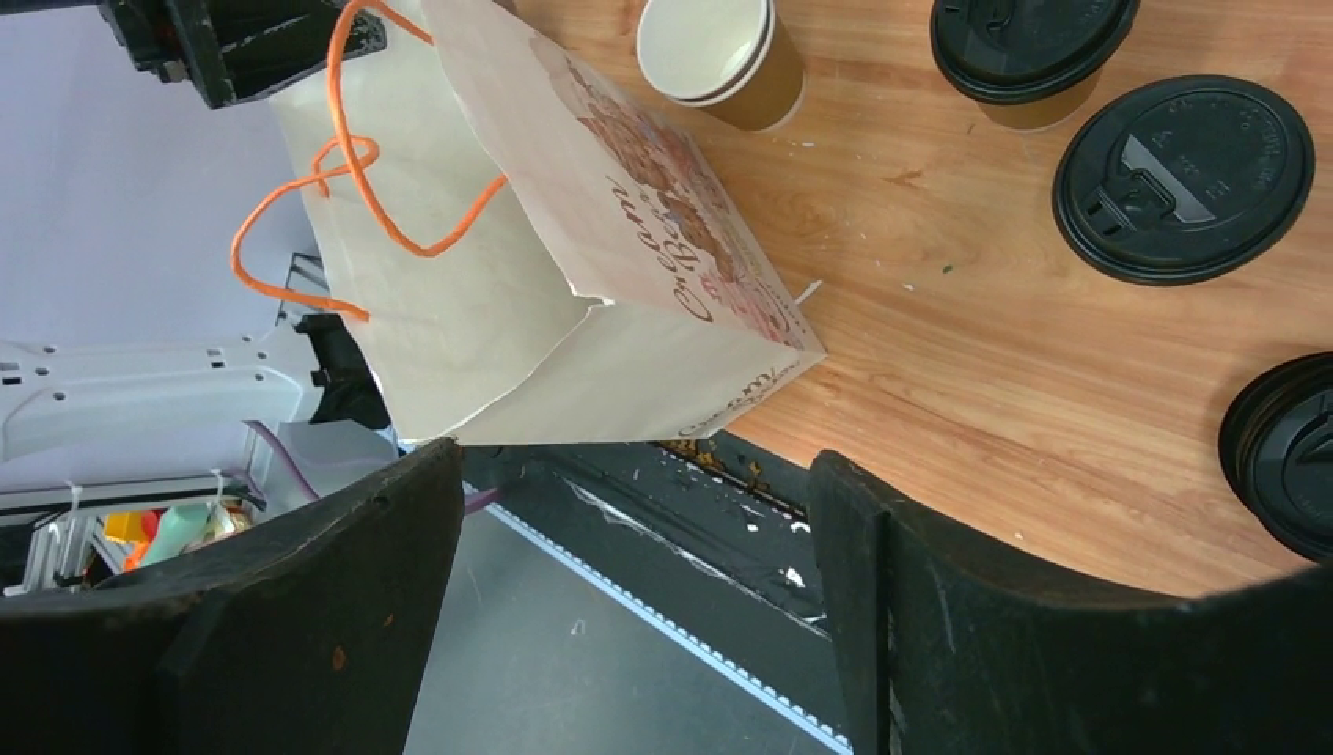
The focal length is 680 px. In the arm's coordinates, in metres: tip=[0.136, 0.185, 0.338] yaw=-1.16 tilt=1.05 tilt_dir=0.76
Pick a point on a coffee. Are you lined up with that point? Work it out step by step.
Coffee: pixel (1030, 54)
Where the gripper would land if lowered straight down: (922, 434)
Error right in the picture ≈ 0.075 m
Error up in the picture ≈ 0.178 m
Picture right, in the arm's axes = (cos(yaw), sin(yaw)) = (cos(-1.16), sin(-1.16)) = (0.399, -0.917)
Picture up, in the arm's axes = (-sin(yaw), cos(yaw)) = (0.917, 0.399)
Move = error right * picture right + error up * picture up = 0.075 * (0.399, -0.917) + 0.178 * (0.917, 0.399) = (0.193, 0.002) m
Goal = tip + move = (0.136, 0.185) + (0.193, 0.002) = (0.329, 0.187) m
Distance to move = sqrt(0.193^2 + 0.002^2) = 0.193 m
Lined up (within 0.02 m)? 0.193 >= 0.02, so no
